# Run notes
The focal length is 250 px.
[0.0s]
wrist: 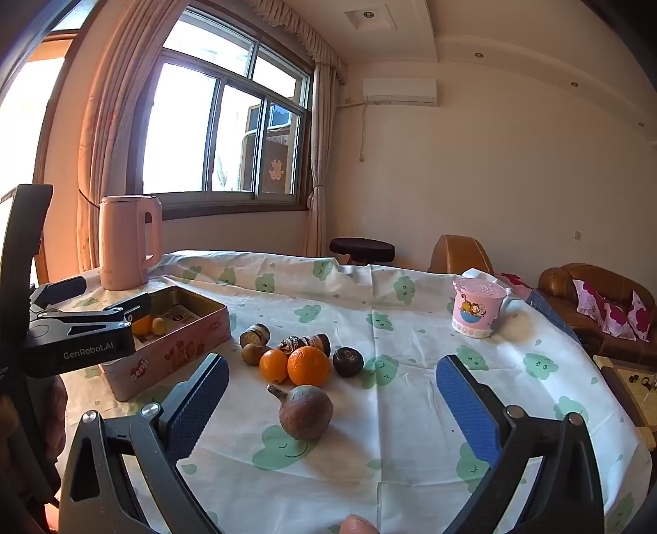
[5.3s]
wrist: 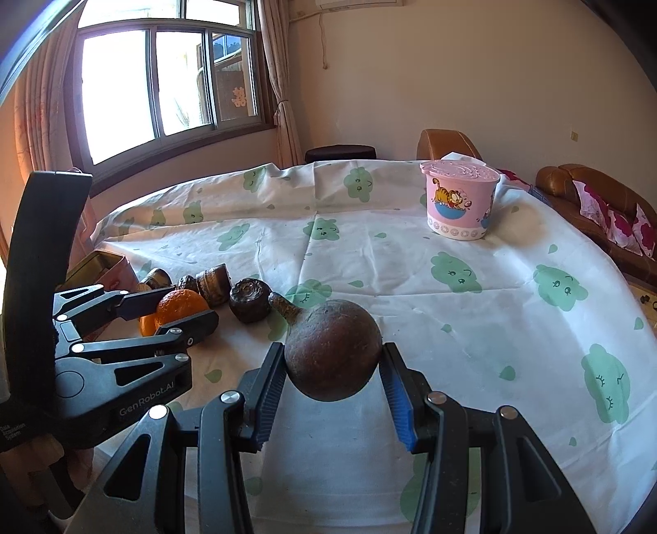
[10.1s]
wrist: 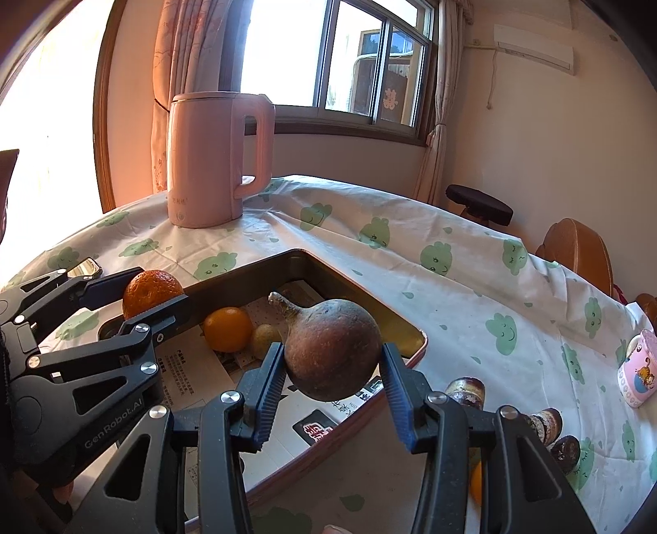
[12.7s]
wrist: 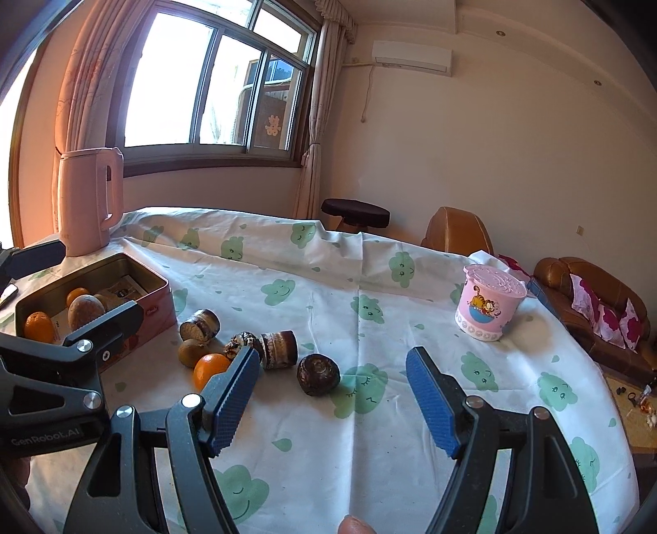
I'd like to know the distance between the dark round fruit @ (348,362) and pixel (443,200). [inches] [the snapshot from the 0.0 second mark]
around 94.1 inches
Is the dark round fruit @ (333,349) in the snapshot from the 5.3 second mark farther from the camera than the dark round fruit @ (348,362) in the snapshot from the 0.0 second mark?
no
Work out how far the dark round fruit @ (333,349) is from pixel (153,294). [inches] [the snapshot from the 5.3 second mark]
around 6.0 inches
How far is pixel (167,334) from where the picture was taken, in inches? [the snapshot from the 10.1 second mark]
around 4.4 inches
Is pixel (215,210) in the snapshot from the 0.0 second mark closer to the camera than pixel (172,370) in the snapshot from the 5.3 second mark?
no
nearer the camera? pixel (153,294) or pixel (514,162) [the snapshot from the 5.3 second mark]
pixel (153,294)
